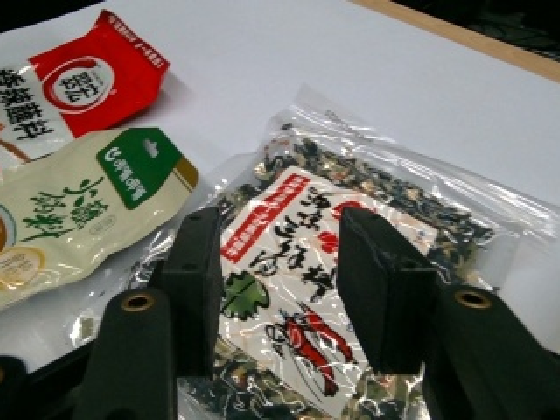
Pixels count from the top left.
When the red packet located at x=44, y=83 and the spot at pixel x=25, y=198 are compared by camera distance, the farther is the red packet located at x=44, y=83.
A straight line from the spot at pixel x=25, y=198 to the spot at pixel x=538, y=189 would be 341 mm long.
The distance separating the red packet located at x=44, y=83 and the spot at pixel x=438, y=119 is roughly 346 mm.
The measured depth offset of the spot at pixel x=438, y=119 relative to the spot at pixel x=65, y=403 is 255 mm.
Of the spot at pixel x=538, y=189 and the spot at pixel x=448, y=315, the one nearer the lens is the spot at pixel x=448, y=315.
